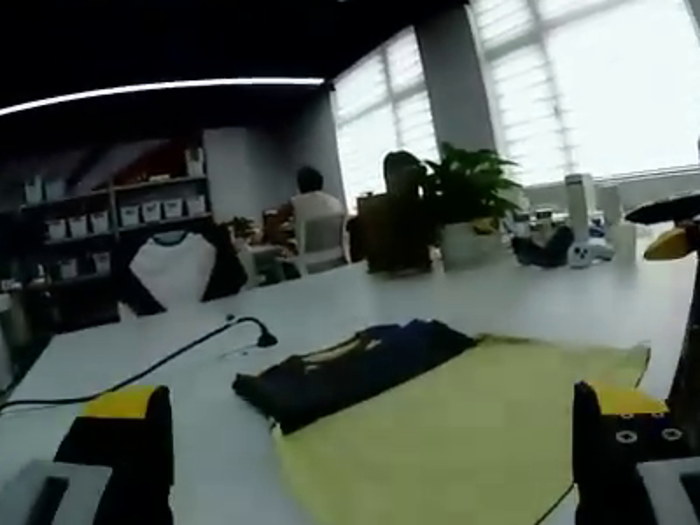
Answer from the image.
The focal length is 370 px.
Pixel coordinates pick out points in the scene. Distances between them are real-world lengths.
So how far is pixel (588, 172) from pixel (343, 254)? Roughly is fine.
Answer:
200 centimeters
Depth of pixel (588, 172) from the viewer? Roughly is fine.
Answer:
206 centimeters
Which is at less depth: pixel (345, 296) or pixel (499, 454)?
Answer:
pixel (499, 454)
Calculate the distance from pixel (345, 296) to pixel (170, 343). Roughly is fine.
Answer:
45 centimeters
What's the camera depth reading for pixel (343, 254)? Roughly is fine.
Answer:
304 centimeters
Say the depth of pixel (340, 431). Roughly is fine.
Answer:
35 centimeters
